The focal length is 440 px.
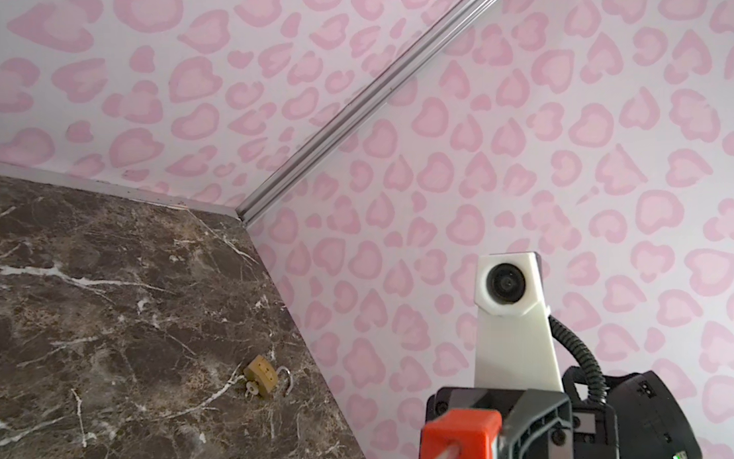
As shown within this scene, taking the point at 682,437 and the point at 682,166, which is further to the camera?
the point at 682,166

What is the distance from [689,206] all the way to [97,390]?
0.829m

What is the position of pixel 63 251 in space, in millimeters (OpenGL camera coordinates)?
(-342, -25, -545)

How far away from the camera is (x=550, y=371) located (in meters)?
0.224

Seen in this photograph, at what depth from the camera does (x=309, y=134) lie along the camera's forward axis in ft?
2.889

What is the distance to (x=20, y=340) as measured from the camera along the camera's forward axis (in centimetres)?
44.7

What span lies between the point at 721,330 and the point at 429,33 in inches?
26.49

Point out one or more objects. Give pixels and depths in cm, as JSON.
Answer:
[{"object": "brass padlock", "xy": [261, 375], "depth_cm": 65.0}]

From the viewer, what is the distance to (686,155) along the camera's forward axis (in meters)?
0.667

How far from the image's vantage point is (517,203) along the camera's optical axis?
2.518 ft

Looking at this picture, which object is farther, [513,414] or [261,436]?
[261,436]

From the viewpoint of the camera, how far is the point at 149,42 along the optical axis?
0.562 metres

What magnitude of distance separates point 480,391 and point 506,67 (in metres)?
0.687

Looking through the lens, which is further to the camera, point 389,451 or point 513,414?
point 389,451

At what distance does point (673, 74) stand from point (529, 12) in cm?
25.6

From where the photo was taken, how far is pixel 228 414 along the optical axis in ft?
1.908

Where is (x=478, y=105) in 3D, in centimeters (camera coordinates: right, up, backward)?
(20.6, 20.9, -80.2)

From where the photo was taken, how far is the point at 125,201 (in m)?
0.675
